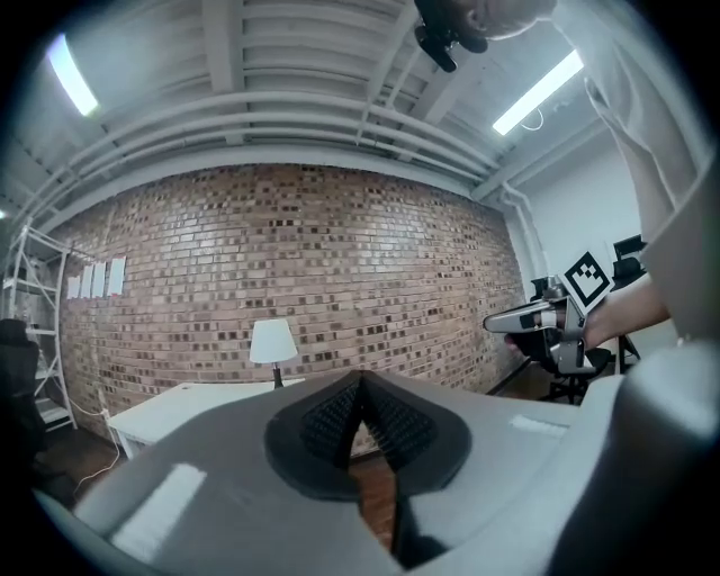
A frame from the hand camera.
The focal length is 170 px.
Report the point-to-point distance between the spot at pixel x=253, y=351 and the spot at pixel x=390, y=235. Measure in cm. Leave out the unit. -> 120.7
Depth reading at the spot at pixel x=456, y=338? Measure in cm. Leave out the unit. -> 133.5
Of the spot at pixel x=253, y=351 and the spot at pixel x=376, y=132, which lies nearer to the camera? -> spot at pixel x=253, y=351
